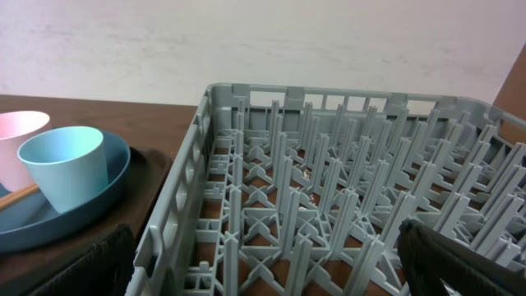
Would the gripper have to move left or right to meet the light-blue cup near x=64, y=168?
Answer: left
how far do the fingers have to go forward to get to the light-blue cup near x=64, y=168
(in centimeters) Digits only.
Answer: 15.5
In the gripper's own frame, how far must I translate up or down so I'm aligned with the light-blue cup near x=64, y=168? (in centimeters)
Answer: down 5.7
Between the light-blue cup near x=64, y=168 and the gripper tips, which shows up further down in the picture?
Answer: the gripper tips
